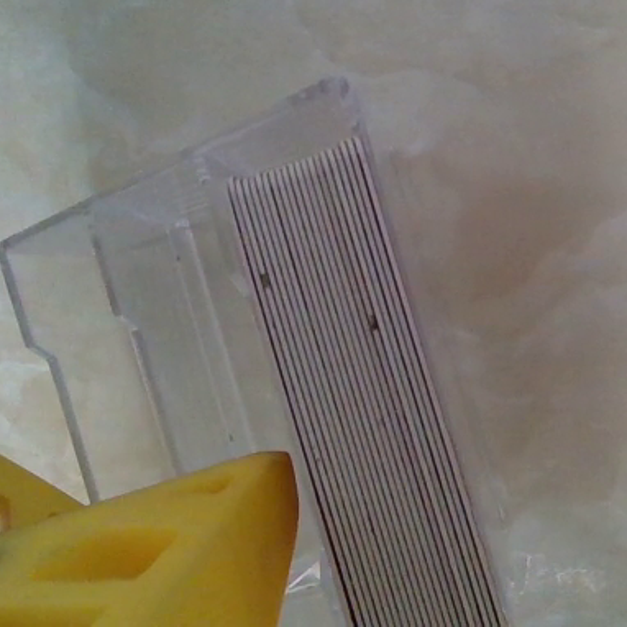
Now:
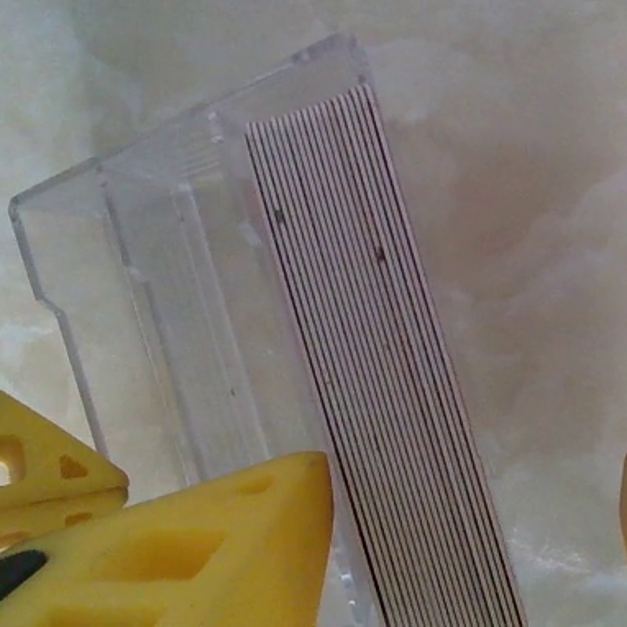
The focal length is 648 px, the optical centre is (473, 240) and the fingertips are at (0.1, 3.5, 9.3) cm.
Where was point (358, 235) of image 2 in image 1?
[347, 292]
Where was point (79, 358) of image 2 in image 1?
[74, 400]
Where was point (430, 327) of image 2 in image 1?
[421, 378]
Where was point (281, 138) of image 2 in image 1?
[266, 197]
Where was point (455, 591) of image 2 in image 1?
out of view
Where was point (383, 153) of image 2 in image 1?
[373, 208]
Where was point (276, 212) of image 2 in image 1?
[262, 276]
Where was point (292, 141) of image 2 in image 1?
[278, 201]
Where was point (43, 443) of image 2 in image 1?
[27, 500]
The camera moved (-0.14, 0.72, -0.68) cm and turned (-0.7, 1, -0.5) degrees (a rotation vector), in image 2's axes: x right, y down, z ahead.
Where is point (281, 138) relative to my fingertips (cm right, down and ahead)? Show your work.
Match in image 1: (266, 197)
Lens distortion: small
Corrected for the turn = (266, 197) rotated by (0.7, -1, 0.5) degrees = (254, 187)
Parallax in y = 187 − 138 = 49 px
Pixels from centre = 187 − 240 = -53 px
Depth = (focal length × move down − pixels from centre × move ahead) ÷ parallax = (648 × 0.72 − (-53) × (-0.68)) ÷ 49 = (466.56 − 36.04) ÷ 49 = 430.52 ÷ 49 = 8.8 cm
Right of the camera = (x − centre x) × depth ÷ focal length = (281 − 473) × 8.8 ÷ 648 = -2.6 cm
Down from the camera = (y − centre y) × depth ÷ focal length = (138 − 240) × 8.8 ÷ 648 = -1.4 cm
From the fingertips = (right, down, depth) − fingertips = (-2.6, -1.4, 8.8) − (0.1, 3.5, 9.3) = (-2.7, -4.9, -0.5) cm
If I closed now, would that point be between the fingertips? no
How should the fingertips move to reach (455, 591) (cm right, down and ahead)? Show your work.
Match in image 1: out of view, so can't triangulate
Estimated depth ≈ 8.9 cm
Right of the camera = (x − centre x) × depth ÷ focal length = (455 − 473) × 8.9 ÷ 648 = -0.2 cm
Down from the camera = (y − centre y) × depth ÷ focal length = (591 − 240) × 8.9 ÷ 648 = 4.8 cm
From the fingertips = (right, down, depth) − fingertips = (-0.2, 4.8, 8.9) − (0.1, 3.5, 9.3) = (-0.3, 1.3, -0.4) cm
If I closed now, would that point be between the fingertips? maybe
